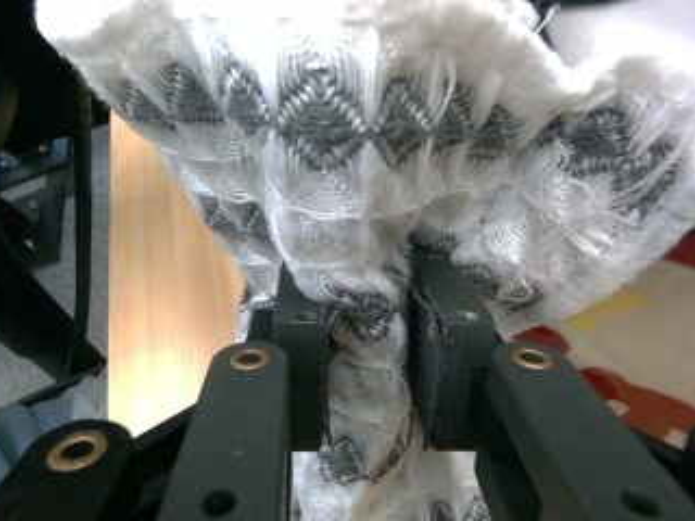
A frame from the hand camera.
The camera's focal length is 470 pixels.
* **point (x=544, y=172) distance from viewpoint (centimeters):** 8.6
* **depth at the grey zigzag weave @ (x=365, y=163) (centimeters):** 7.0
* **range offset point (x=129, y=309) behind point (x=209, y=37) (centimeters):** 21.4
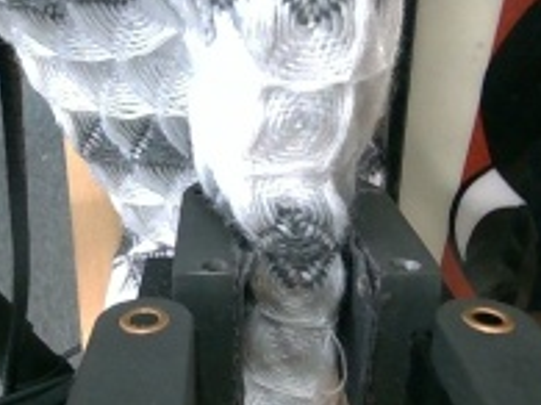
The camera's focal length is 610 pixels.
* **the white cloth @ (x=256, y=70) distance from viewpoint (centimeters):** 7.1
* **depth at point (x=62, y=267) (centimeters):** 111.1
